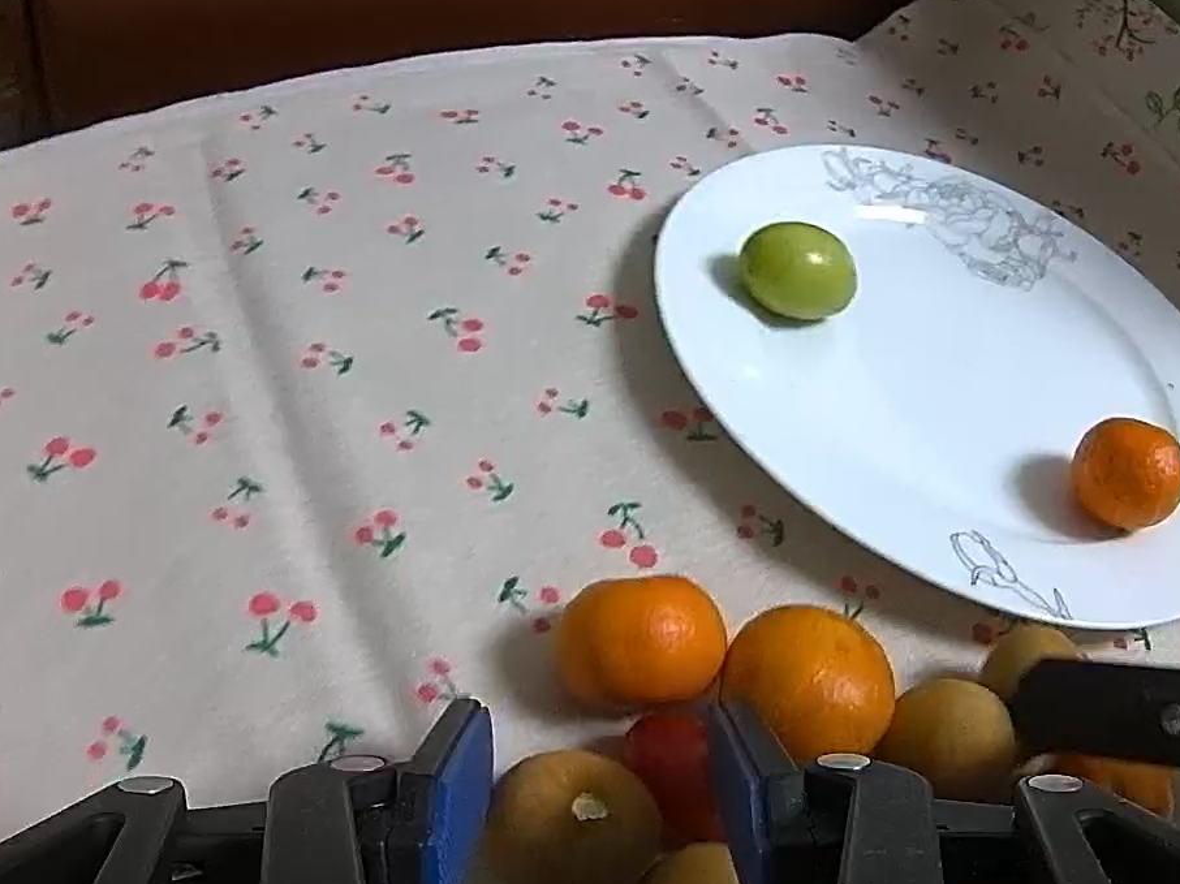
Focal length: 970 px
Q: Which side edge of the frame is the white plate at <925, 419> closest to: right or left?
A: right
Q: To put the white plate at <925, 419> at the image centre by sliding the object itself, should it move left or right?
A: left
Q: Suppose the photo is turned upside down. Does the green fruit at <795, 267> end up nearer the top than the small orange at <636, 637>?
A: no
